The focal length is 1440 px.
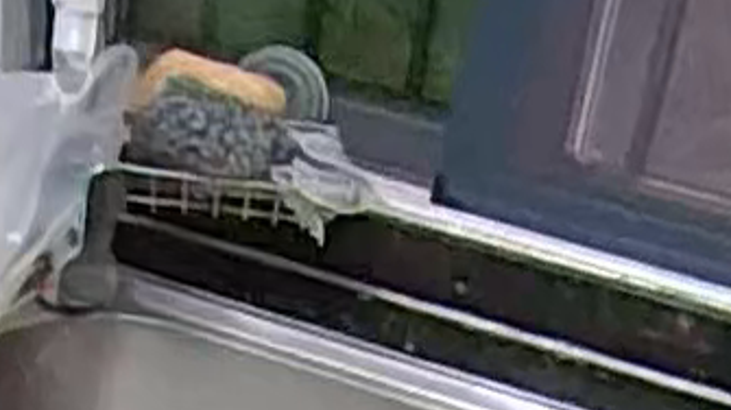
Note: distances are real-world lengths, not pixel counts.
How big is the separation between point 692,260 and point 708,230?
1.26 inches

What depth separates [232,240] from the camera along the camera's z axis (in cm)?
103.9

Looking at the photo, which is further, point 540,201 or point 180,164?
point 540,201

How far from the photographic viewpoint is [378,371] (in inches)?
38.81

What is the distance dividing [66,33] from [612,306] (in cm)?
47.2

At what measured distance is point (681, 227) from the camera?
1.016 metres

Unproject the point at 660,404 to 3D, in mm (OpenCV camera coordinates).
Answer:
(206, 140, 1010)

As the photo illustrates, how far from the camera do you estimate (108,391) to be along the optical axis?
1026 mm

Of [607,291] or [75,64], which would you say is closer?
[75,64]

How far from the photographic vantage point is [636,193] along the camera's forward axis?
1011mm

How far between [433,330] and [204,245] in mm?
183

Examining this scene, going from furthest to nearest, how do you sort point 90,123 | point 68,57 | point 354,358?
point 354,358, point 90,123, point 68,57

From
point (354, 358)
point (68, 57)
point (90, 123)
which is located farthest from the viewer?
point (354, 358)

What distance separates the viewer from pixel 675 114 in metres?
1.634

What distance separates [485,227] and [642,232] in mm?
110

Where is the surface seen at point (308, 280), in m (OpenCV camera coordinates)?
(-0.042, 0.056, 1.064)

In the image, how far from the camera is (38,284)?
1.002 meters

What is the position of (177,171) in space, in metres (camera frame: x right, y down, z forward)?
(-0.120, -0.022, 0.923)

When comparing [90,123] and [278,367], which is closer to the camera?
[90,123]

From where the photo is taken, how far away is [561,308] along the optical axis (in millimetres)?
1052

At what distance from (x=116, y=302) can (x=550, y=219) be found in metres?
0.313

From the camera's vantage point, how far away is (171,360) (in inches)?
39.66

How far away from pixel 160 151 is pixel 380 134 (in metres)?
0.259
